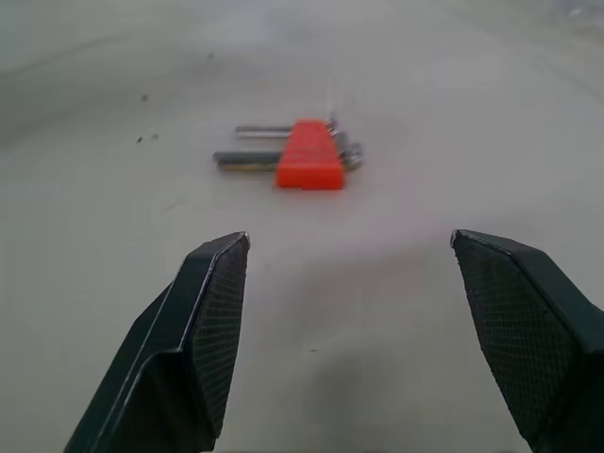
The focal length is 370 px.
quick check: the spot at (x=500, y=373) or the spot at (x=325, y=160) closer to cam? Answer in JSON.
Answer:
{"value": "spot at (x=500, y=373)"}
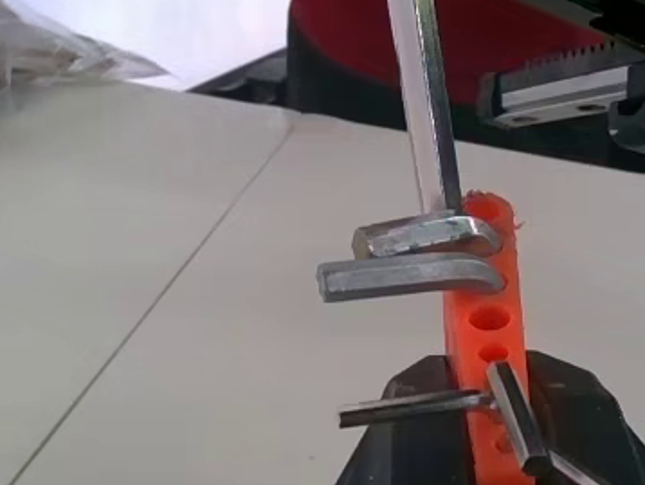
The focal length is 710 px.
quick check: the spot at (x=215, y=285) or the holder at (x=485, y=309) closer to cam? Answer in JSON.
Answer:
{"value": "holder at (x=485, y=309)"}
